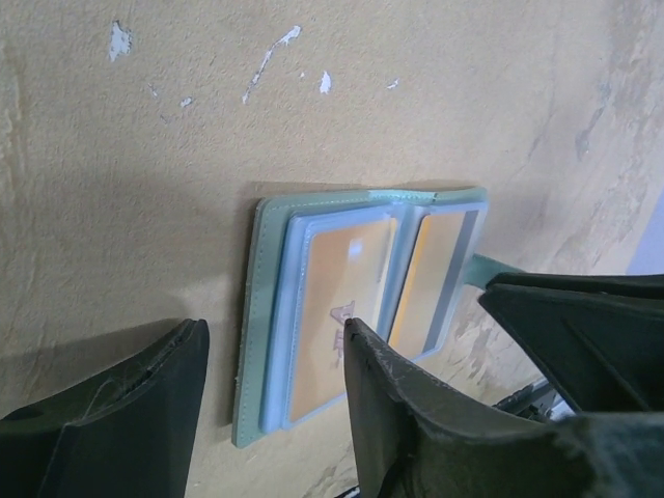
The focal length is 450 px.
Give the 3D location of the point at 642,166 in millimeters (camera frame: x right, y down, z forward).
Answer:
(325, -86, 491)

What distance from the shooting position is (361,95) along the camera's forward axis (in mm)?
169

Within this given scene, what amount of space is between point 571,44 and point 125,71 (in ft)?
0.87

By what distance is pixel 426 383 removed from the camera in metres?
0.09

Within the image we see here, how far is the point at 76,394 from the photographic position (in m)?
0.08

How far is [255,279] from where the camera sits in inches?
6.10

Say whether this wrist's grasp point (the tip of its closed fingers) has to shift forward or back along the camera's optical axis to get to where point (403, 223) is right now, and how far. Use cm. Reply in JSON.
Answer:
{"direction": "forward", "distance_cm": 5.6}

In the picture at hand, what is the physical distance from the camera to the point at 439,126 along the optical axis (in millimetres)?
210

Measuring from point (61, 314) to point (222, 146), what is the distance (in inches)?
2.64

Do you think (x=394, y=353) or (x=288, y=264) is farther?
(x=288, y=264)

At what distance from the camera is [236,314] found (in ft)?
0.54

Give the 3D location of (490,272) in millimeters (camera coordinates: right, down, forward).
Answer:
(91, 14, 267)

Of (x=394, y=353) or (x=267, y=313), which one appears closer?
(x=394, y=353)

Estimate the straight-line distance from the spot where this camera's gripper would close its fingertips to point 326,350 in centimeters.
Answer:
5.1

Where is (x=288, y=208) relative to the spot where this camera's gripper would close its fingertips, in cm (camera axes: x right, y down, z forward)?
(0.4, -4.1, 0.7)

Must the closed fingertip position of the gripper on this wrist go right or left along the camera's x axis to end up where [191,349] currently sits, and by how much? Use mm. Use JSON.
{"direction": "left", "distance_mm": 19}

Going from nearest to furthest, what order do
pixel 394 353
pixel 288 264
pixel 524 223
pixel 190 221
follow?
1. pixel 394 353
2. pixel 190 221
3. pixel 288 264
4. pixel 524 223

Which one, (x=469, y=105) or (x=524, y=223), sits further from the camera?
(x=524, y=223)

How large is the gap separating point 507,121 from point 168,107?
0.20m

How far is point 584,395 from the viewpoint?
207 millimetres

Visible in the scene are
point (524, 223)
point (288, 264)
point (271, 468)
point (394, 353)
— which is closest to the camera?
point (394, 353)

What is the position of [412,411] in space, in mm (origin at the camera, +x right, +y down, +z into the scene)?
(13, 27, 74)

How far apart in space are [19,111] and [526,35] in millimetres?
235

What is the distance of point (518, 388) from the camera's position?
47.4cm

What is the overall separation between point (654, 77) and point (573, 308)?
1.048 feet

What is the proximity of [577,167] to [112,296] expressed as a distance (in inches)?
13.86

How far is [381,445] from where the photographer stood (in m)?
0.09
